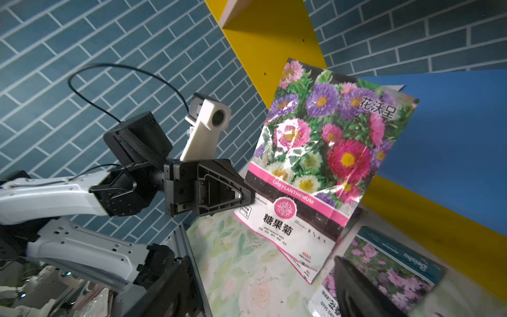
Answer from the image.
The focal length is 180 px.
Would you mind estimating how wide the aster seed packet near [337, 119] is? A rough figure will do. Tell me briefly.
The estimated width of the aster seed packet near [337, 119] is 112 millimetres.

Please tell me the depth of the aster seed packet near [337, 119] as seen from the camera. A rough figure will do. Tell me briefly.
From the viewpoint of this photo, the aster seed packet near [337, 119] is 160 millimetres away.

